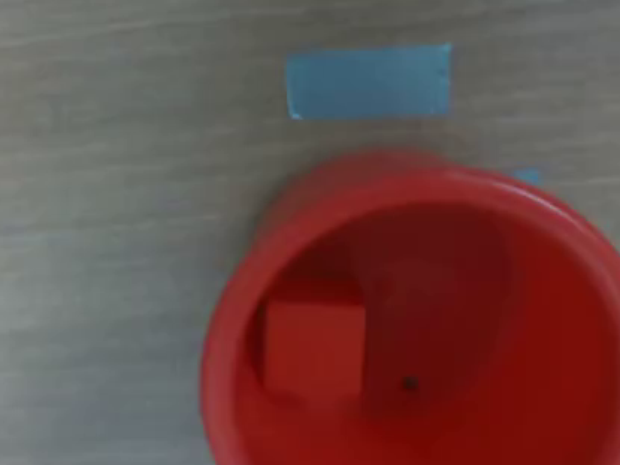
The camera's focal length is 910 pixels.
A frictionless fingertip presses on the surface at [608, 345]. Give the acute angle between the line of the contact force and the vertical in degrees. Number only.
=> 86
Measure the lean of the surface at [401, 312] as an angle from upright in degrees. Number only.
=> 89
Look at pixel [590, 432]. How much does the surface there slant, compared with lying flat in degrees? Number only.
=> 85
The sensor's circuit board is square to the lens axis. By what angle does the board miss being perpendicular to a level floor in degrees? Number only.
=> 74
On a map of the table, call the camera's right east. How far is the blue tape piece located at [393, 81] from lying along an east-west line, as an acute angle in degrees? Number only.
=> 1
